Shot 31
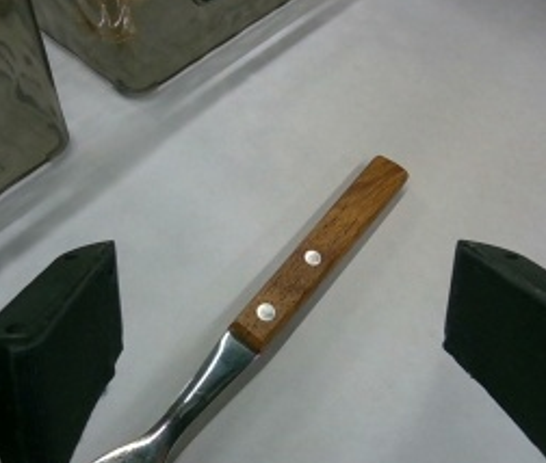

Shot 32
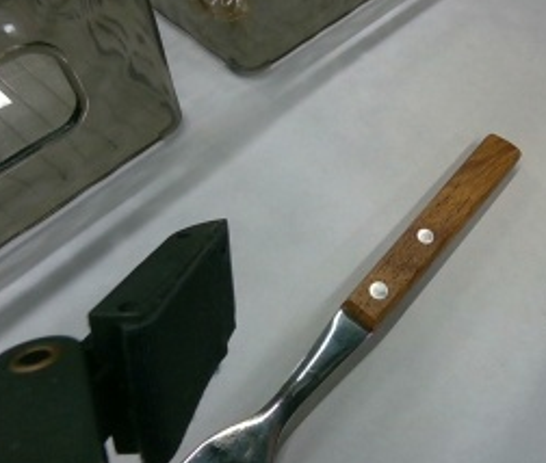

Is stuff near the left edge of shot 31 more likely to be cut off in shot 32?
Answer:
no
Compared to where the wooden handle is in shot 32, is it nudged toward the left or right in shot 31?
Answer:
left
